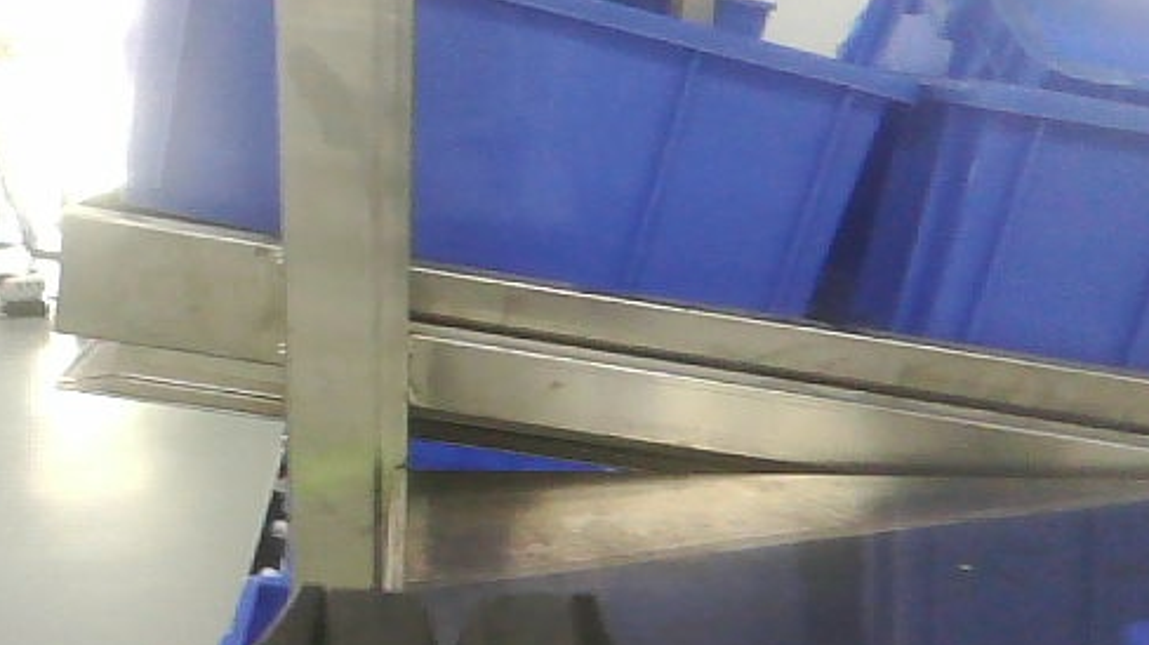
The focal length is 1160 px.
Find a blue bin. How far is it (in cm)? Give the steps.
Location: (1034, 210)
Edges: (1009, 347), (1050, 92)
Size in pixels = √((1050 − 1009)² + (347 − 92)²) = 258 px
Physical size ≈ 14.6 cm
Depth = focal length × physical size / size in pixels = 1160 × 14.6 / 258 = 65.6 cm
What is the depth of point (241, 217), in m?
0.657
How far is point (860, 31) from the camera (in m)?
0.871
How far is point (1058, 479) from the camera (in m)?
0.625
